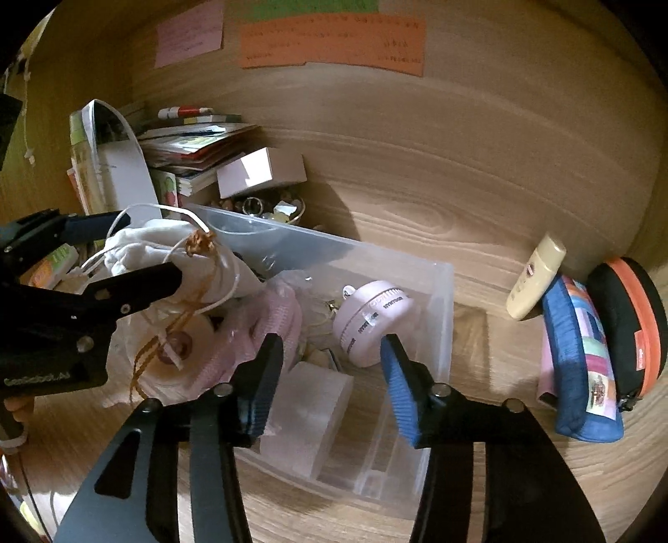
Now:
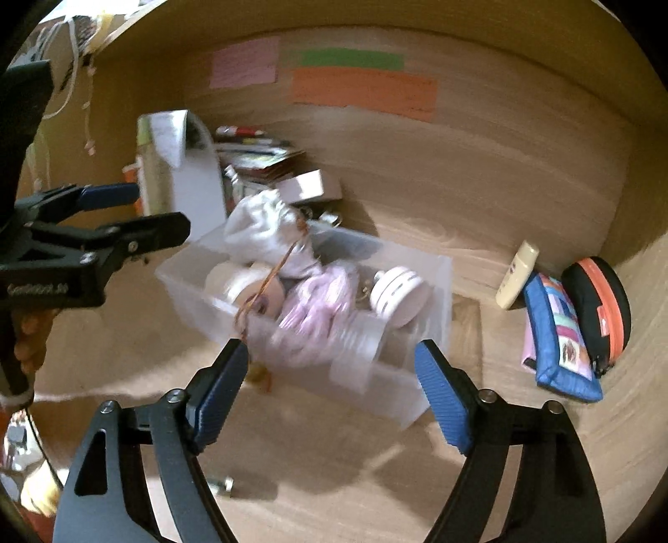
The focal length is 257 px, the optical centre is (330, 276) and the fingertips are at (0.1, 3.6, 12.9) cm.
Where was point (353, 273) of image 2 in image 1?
[305, 294]
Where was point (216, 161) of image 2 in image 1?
[141, 153]
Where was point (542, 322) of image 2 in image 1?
[568, 348]
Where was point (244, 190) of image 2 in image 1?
[179, 183]
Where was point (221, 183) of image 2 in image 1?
[150, 177]
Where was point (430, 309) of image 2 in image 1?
[422, 335]
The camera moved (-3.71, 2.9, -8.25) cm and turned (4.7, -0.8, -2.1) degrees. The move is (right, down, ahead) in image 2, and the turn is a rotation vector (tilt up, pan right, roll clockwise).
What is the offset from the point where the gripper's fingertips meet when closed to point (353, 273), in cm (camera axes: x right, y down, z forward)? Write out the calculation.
Match in image 1: (305, 294)
Lens distortion: small
Without the rotation = (305, 294) rotated by (-4.7, 0.8, 2.1) degrees = (307, 314)
Shift in x = 307 − 353 = -46 px
Pixels from centre = 307 − 330 = -23 px
Depth = (focal length × move right − pixels from centre × move ahead) / shift = (257 × (-3.71) − (-23) × (-8.25)) / (-46) = (-953.47 − 189.75) / (-46) = -1143.22 / (-46) = 24.9 cm
Right of the camera = (x − centre x) × depth / focal length = (353 − 330) × 24.9 / 257 = 2.2 cm
Down from the camera = (y − centre y) × depth / focal length = (273 − 276) × 24.9 / 257 = -0.3 cm
From the fingertips = (right, down, depth) − fingertips = (2.2, -0.3, 24.9) − (0.1, 3.6, 12.9) = (2.1, -3.9, 12.0) cm
Between the fingers? no
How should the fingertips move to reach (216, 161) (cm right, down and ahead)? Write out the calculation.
Match in image 1: (141, 153)
Lens distortion: too large to triangulate
Estimated depth ≈ 27.2 cm
Right of the camera ≈ -14.2 cm
Down from the camera ≈ -14.1 cm
From the fingertips = (right, down, depth) − fingertips = (-14.2, -14.1, 27.2) − (0.1, 3.6, 12.9) = (-14.3, -17.7, 14.3) cm
Between the fingers? no
